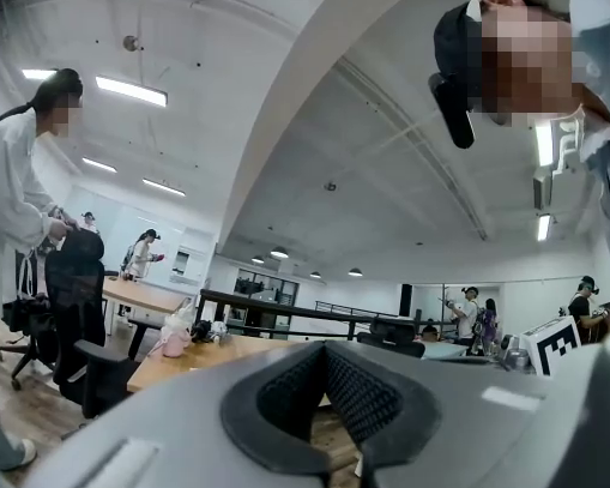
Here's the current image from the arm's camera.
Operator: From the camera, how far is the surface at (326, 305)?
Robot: 21.1 ft
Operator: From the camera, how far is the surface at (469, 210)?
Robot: 10.5 ft
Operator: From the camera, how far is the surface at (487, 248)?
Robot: 12.5 ft
